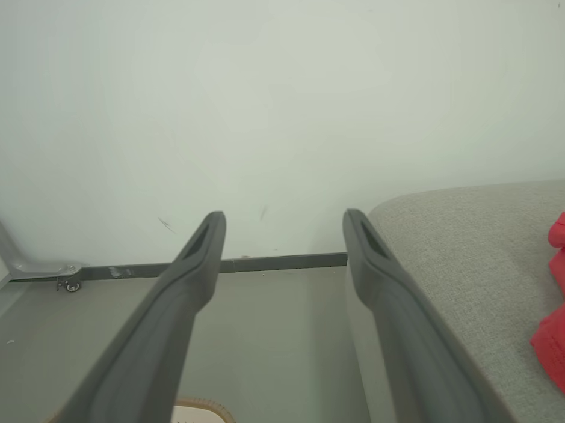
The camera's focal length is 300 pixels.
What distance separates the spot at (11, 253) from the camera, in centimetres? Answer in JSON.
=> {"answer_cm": 84.5}
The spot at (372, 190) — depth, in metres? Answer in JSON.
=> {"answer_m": 0.764}
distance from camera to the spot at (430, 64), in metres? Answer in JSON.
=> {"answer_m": 0.622}
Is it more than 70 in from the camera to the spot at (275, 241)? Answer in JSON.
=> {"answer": false}
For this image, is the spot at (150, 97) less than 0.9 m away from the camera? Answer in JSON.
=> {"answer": true}
